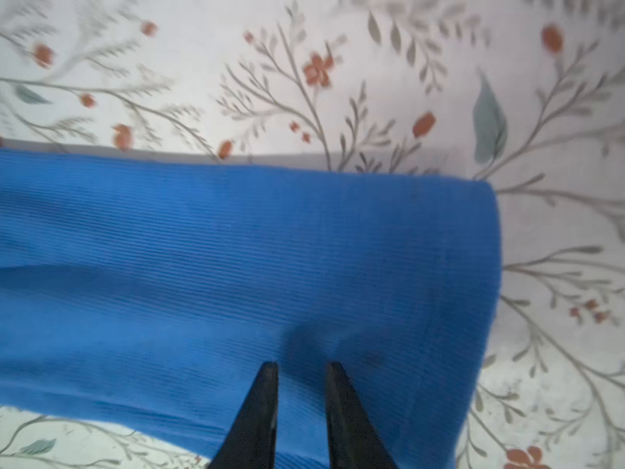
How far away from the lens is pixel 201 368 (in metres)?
0.113

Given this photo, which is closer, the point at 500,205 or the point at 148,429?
the point at 500,205

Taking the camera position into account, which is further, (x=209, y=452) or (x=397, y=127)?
(x=209, y=452)

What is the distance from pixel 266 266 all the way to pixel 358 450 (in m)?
0.065

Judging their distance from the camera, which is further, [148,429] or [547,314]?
[148,429]

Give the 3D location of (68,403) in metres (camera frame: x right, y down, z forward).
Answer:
(-0.129, 0.083, 0.134)

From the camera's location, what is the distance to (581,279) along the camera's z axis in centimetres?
10.7

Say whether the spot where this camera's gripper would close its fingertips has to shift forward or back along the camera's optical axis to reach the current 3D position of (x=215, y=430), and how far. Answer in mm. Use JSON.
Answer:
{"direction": "forward", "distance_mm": 28}

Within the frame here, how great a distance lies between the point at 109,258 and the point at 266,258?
0.076m

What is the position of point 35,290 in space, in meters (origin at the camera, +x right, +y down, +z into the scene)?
(-0.130, 0.024, 0.117)

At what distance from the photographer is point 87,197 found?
119 mm

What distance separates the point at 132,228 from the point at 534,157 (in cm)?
17.0

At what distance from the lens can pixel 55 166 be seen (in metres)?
0.120

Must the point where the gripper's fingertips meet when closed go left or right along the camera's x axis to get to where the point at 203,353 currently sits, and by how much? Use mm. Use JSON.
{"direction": "left", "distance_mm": 42}

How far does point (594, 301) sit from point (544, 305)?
17mm

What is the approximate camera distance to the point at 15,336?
0.120 m

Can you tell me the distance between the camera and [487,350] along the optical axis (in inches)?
4.52

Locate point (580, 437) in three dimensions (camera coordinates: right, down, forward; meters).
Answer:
(0.111, 0.079, 0.115)

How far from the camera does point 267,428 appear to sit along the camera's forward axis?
70 millimetres

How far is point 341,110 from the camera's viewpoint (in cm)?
10.9

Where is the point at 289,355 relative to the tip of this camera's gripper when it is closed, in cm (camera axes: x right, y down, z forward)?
(-0.5, -0.3, 1.1)

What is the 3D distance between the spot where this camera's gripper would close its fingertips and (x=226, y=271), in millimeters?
48

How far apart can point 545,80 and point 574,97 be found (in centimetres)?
1.2

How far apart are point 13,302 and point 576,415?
0.252 meters

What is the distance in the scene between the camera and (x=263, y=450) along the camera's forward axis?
0.222 feet
